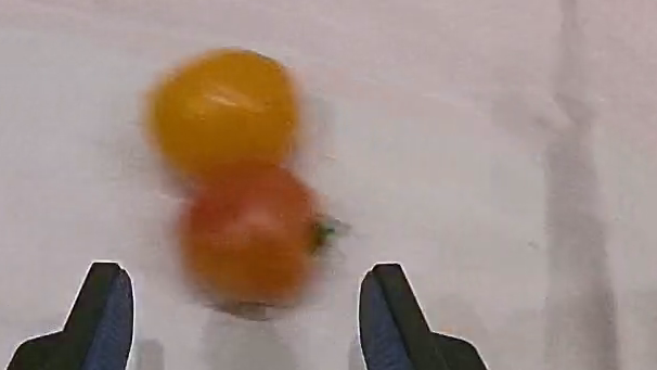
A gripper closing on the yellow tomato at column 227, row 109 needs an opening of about 3.7 centimeters.
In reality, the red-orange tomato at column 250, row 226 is 3.0 centimeters wide.
